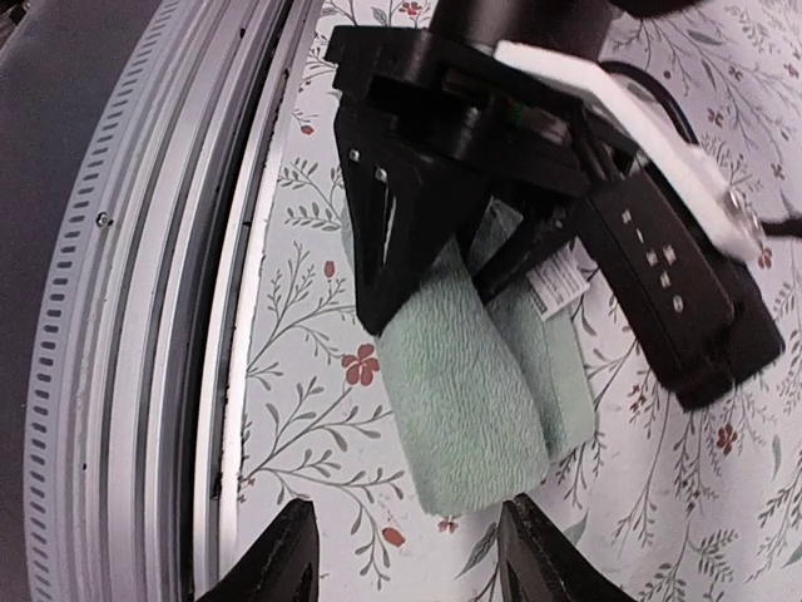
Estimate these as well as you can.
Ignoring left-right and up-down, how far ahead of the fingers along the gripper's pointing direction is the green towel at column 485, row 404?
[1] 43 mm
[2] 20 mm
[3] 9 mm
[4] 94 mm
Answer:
1
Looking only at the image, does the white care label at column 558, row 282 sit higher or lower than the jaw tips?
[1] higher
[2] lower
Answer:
1
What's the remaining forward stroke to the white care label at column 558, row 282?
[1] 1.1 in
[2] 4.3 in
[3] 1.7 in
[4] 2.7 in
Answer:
2
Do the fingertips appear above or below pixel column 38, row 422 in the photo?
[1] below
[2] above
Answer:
1
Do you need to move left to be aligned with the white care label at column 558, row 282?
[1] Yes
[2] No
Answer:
2
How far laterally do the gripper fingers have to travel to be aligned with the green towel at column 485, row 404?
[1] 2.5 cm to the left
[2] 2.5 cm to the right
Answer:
2
